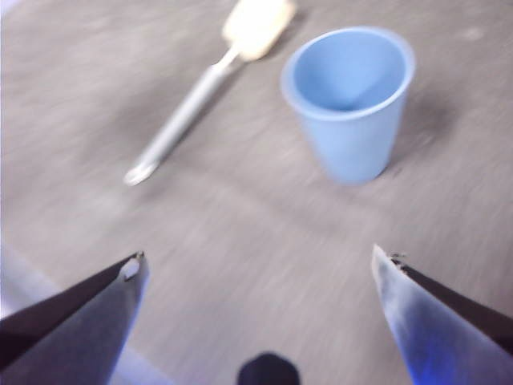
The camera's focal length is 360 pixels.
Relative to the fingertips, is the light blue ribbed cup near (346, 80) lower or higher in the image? higher
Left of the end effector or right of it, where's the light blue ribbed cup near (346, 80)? right
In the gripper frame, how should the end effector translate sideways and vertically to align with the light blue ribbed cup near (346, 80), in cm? right by 6.5 centimeters, then up by 5.1 centimeters
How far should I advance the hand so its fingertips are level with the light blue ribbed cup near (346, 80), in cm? ~17.7 centimeters
